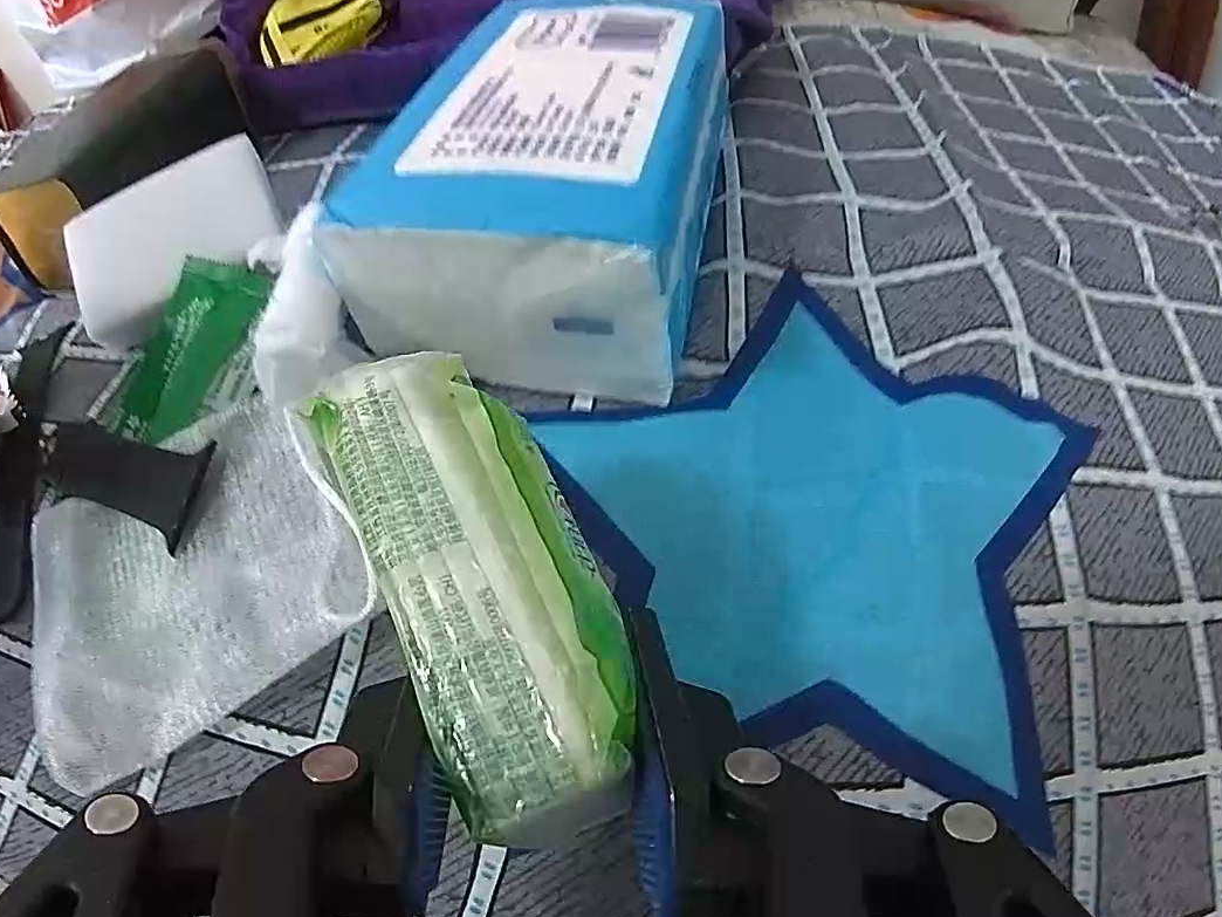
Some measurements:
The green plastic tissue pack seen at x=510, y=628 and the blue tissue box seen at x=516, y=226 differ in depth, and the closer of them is the green plastic tissue pack.
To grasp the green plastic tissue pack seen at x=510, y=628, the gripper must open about 3 centimeters.
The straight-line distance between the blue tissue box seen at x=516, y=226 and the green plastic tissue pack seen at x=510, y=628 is 10 centimeters.
